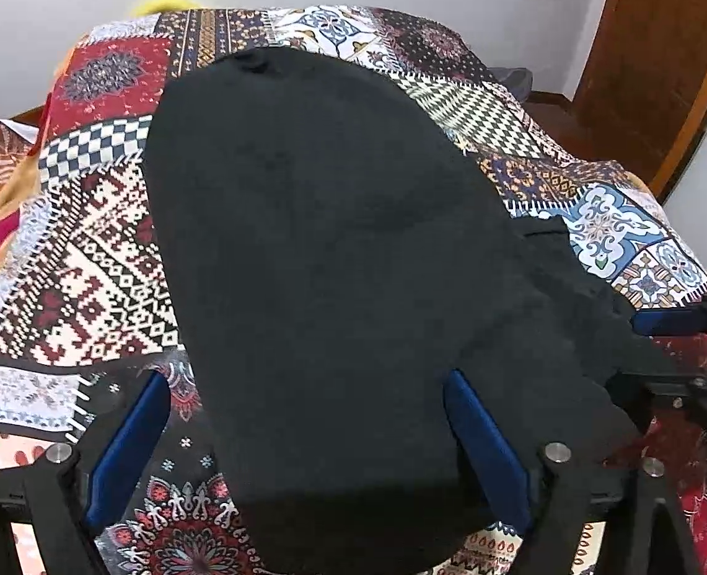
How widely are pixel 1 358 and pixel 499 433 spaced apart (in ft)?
0.902

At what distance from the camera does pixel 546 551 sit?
0.155 ft

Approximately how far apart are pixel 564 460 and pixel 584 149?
1.991m

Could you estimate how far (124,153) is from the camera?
321 mm

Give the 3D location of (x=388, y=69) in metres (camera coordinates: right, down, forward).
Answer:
(0.064, -0.341, 0.530)

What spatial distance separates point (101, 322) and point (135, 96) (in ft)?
0.981

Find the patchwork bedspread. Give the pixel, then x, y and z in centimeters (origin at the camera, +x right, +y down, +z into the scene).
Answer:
(100, 269), at (-18.8, -1.2, 23.9)

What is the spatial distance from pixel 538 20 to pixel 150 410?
209.7cm

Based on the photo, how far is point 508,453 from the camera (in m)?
0.076

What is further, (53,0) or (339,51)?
(53,0)

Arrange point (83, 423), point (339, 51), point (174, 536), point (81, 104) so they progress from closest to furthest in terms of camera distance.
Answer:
point (174, 536) → point (83, 423) → point (81, 104) → point (339, 51)

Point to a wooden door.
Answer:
(677, 27)

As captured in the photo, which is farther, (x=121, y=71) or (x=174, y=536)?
(x=121, y=71)

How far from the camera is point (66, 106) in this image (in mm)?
327

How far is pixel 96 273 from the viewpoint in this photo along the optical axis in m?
0.235

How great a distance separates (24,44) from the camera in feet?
2.336

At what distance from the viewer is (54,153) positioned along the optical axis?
308mm

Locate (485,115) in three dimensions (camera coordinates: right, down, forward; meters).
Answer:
(0.213, -0.262, 0.526)

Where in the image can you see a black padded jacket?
(336,257)

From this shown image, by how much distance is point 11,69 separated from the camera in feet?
2.456
